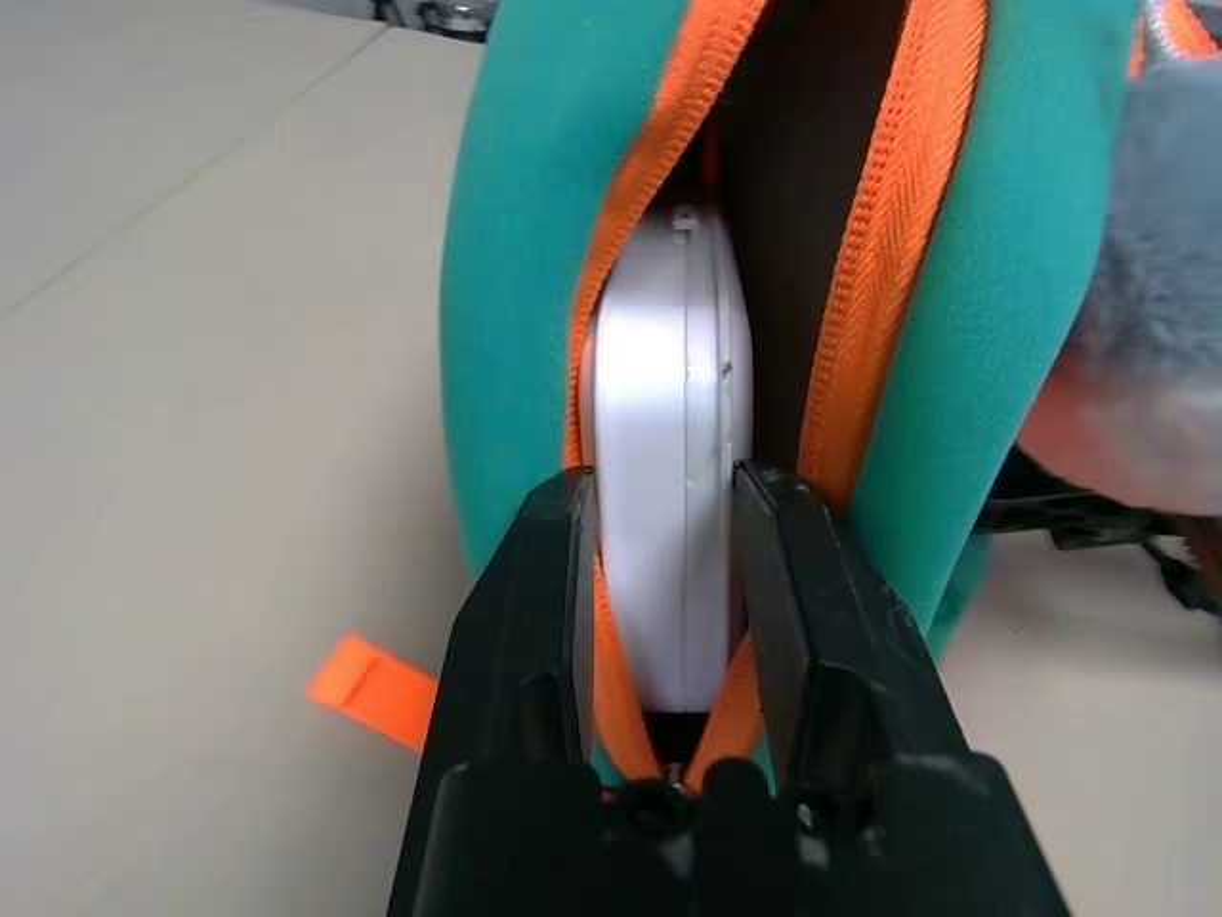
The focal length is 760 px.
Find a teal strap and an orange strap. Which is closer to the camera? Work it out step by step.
Teal strap: at (1003, 281), depth ≈ 10.1 cm
Orange strap: at (363, 682), depth ≈ 26.3 cm
Comparison: 10.1 < 26.3
Answer: teal strap
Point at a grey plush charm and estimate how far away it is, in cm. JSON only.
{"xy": [1127, 415], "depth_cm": 11.2}
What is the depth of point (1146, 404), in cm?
11.0
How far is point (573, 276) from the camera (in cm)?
13.2
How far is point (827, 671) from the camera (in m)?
0.08
